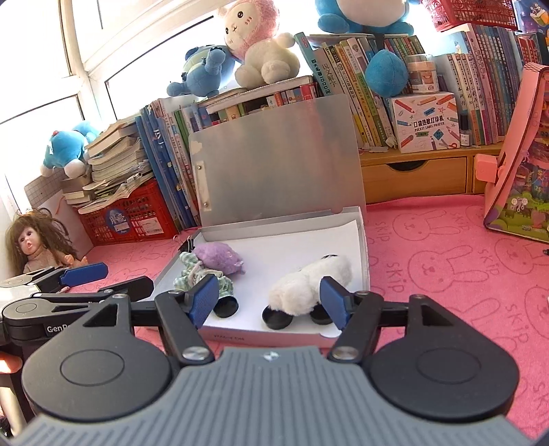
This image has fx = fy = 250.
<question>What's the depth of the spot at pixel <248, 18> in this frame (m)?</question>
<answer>0.392 metres</answer>
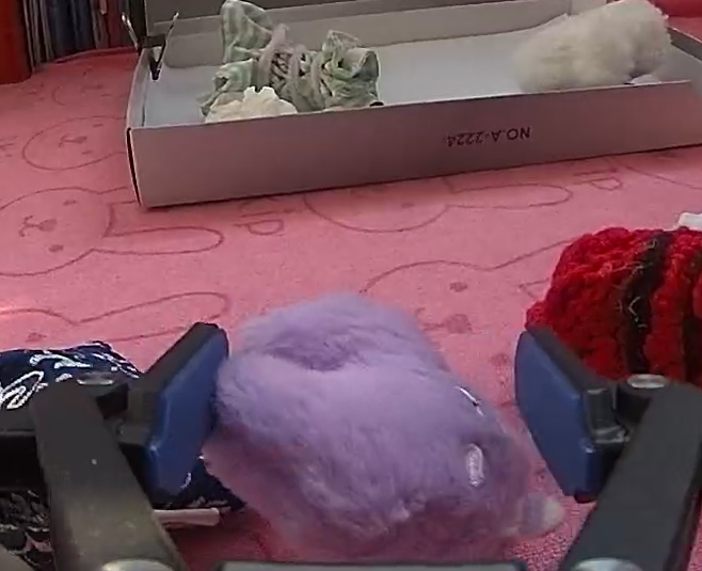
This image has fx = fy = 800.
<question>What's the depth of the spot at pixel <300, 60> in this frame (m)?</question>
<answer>0.371 metres</answer>
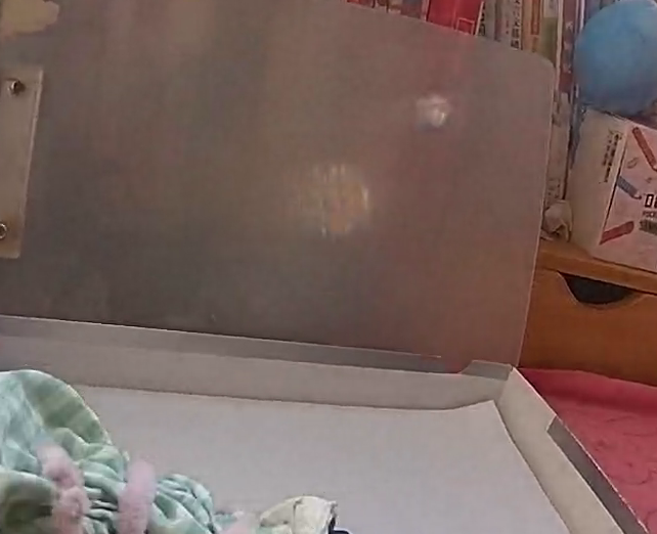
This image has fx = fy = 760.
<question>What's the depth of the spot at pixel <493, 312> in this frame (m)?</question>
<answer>0.434 metres</answer>
